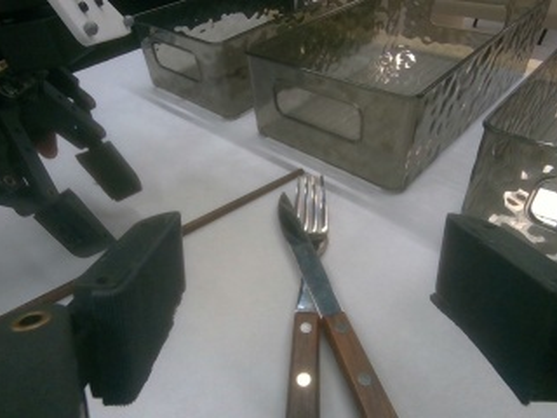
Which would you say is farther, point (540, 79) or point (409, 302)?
point (540, 79)

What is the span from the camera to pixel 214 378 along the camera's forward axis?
18.8cm

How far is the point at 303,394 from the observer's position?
0.17m

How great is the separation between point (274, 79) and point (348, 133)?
0.07 metres

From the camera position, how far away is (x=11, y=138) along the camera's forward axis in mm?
181

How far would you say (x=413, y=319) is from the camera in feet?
0.67

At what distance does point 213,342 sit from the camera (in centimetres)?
20.3

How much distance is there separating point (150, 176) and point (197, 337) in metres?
0.16

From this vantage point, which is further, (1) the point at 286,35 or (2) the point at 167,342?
(1) the point at 286,35

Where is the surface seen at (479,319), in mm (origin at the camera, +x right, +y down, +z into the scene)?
(45, 25, 85)

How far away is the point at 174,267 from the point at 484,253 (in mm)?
70

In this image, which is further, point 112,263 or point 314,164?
point 314,164

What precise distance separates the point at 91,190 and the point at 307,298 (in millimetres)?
210

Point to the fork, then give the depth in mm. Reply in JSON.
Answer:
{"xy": [308, 216], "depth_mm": 266}

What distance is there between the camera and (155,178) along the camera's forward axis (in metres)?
0.32

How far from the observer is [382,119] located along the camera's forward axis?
0.802 ft

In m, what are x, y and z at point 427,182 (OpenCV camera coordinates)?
(0.112, -0.020, 0.285)

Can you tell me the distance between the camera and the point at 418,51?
462 millimetres
